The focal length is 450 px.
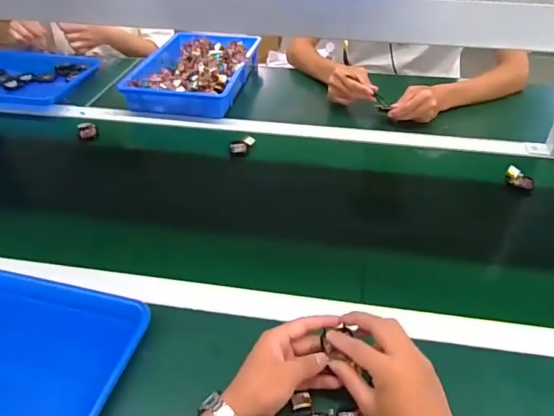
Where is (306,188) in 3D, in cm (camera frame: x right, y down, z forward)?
(5.9, -4.1, 90.1)

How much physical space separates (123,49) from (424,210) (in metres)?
0.923

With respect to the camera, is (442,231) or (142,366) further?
(442,231)

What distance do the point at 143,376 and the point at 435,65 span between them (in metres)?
1.022

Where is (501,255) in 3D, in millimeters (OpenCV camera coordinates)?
(579, 119, 1155)

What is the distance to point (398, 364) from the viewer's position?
0.440 m

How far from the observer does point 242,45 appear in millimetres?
1133

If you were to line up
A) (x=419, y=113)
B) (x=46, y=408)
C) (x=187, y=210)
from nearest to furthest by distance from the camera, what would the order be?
(x=46, y=408) < (x=187, y=210) < (x=419, y=113)

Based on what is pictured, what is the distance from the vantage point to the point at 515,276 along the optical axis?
114.3cm

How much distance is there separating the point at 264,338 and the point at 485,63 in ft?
3.728

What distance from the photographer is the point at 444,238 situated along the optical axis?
1.248 m

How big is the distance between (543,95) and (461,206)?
0.339 metres

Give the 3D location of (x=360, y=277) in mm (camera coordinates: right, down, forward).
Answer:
(253, 205, 1370)

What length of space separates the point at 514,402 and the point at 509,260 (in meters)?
0.695

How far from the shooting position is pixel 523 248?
1111mm

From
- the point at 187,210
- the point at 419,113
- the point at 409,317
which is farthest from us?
the point at 419,113

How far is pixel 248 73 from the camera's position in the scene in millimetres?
1082

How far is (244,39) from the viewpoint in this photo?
1.135 meters

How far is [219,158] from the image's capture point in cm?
85.8

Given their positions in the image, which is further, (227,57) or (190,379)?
(227,57)

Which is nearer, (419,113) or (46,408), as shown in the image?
(46,408)

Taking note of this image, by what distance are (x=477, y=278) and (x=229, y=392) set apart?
3.127 ft

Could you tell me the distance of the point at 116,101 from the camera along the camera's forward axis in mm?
1082
